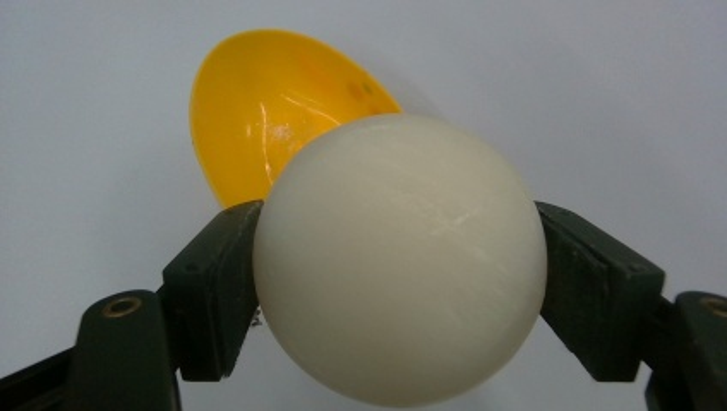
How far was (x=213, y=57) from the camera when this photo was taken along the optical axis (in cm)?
15.7

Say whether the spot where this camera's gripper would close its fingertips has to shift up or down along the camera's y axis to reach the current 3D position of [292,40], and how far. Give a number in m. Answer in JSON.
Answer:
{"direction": "up", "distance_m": 0.076}

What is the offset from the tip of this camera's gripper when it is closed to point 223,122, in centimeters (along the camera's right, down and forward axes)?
(-6.9, -4.2, 4.8)

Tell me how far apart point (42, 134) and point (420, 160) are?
0.255m

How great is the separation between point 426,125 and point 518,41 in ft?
0.526

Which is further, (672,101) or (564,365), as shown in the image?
(672,101)

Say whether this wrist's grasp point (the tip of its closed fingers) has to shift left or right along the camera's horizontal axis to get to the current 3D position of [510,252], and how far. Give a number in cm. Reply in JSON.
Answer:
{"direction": "right", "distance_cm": 2.2}

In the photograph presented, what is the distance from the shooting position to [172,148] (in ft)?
0.695

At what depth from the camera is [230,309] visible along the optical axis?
0.073 meters

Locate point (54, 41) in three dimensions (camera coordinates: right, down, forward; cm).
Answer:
(-20.4, -10.8, 24.5)

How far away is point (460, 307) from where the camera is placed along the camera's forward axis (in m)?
0.075

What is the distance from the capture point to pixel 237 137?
6.42 inches

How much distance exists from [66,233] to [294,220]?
0.632ft

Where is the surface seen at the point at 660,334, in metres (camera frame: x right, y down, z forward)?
(0.051, 0.022, 0.063)

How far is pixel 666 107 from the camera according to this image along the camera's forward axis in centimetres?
18.8

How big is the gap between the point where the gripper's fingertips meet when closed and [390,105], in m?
0.064

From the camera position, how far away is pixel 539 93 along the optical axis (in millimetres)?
197

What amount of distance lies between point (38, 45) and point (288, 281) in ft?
0.937

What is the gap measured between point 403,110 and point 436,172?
133 mm

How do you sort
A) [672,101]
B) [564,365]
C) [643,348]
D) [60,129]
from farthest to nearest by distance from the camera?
[60,129] → [672,101] → [564,365] → [643,348]

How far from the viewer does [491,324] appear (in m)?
0.076

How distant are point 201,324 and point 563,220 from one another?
0.258ft

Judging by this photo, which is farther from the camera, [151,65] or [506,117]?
[151,65]

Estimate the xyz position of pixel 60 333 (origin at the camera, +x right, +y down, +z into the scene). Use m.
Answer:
(-0.153, 0.065, 0.188)

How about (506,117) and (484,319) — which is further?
(506,117)

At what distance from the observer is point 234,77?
0.534ft

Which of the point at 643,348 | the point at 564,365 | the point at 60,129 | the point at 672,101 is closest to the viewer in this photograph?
the point at 643,348
